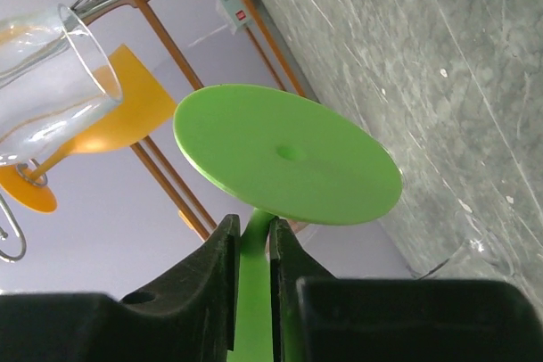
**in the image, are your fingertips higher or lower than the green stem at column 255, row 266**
higher

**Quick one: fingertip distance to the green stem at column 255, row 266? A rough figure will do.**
0.03 meters

